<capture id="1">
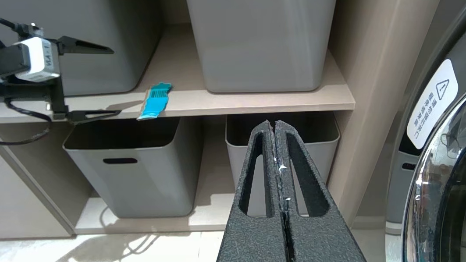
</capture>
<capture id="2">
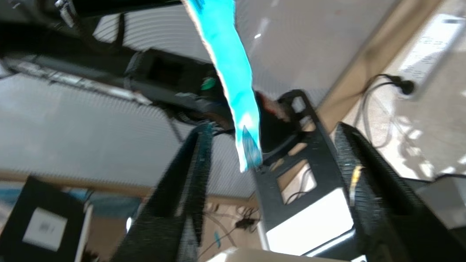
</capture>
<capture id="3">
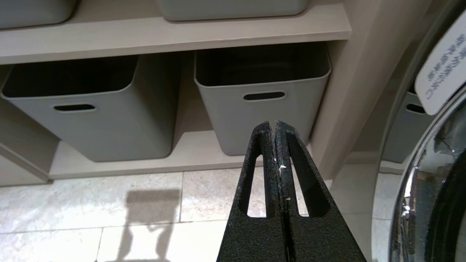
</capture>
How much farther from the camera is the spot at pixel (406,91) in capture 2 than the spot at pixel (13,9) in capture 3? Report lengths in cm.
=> 34.0 cm
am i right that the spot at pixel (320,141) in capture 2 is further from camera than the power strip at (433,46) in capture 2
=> no
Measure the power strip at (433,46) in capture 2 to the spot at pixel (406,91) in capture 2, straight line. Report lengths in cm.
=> approximately 13.5 cm
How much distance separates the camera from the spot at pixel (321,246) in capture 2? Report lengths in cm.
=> approximately 33.6 cm
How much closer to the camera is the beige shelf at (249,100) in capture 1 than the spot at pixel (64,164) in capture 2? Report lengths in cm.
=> 48.9 cm
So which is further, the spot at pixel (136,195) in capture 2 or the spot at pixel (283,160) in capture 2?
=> the spot at pixel (136,195) in capture 2
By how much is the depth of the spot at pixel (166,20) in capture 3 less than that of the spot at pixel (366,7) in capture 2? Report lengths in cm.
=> 33.0 cm
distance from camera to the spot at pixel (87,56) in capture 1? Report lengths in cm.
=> approximately 55.2 cm
